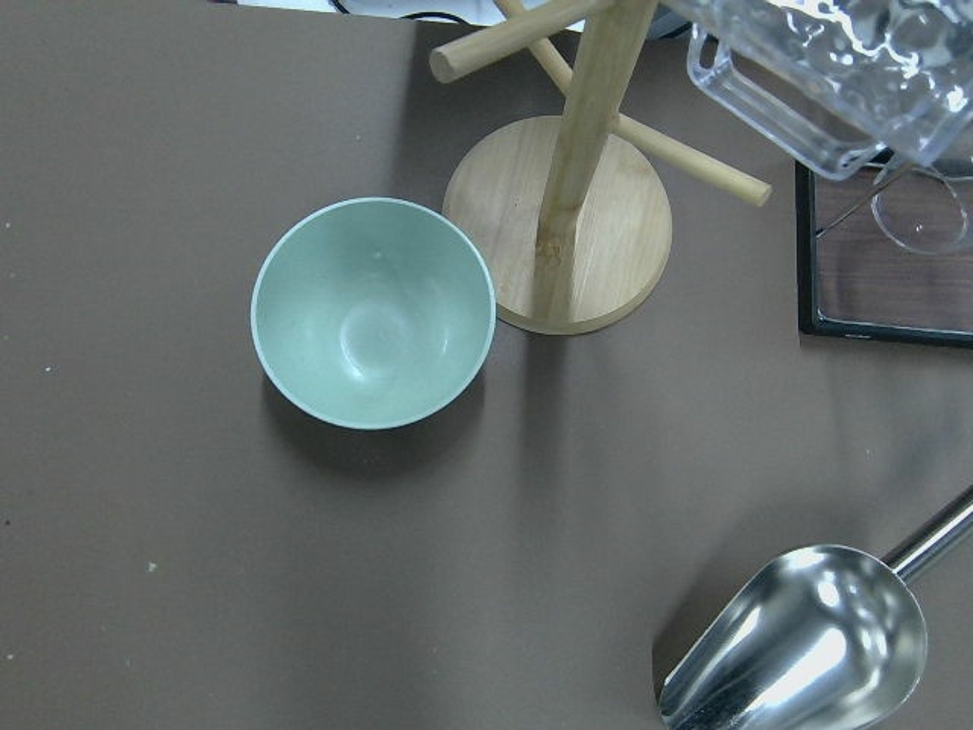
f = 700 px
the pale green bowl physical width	5 inches.
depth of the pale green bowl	17 inches.
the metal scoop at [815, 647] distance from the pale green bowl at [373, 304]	13 inches.
